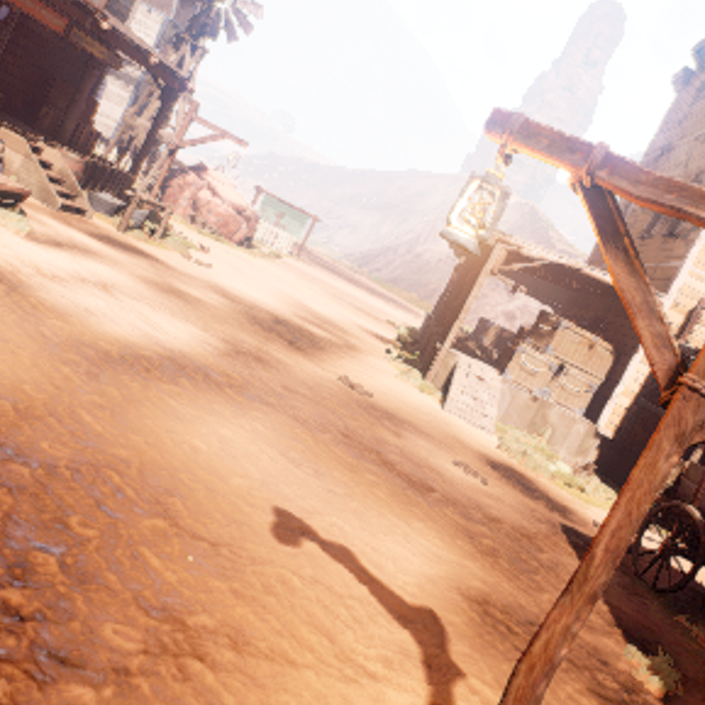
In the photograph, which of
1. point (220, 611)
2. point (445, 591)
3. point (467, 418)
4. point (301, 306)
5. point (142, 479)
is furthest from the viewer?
point (301, 306)

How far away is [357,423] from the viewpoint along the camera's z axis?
34.3 ft

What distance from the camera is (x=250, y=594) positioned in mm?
4716

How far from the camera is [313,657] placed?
4.31m

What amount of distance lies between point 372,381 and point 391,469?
529 cm

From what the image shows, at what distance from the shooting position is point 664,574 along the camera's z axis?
34.8 feet

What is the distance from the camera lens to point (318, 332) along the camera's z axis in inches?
676

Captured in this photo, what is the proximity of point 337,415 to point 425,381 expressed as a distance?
21.6 feet

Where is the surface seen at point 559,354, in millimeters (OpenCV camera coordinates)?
(4674, 62, 17042)

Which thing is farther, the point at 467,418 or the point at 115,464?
the point at 467,418

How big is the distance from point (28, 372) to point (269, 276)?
56.6 ft

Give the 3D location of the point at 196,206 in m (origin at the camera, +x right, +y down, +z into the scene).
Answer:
(-5.37, -5.14, 28.31)

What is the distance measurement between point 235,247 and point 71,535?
2387 cm

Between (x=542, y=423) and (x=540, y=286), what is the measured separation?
13.1m

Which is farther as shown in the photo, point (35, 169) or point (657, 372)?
point (35, 169)

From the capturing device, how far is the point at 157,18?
4217 centimetres

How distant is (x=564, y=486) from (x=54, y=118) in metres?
13.9

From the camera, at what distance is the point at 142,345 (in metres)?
9.13

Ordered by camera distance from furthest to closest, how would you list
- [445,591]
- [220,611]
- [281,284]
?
[281,284] → [445,591] → [220,611]

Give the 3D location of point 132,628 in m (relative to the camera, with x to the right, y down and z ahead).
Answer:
(-1.04, 1.33, 3.88)

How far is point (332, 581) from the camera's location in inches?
213

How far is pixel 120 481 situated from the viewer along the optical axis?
5354mm

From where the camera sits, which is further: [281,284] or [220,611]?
[281,284]
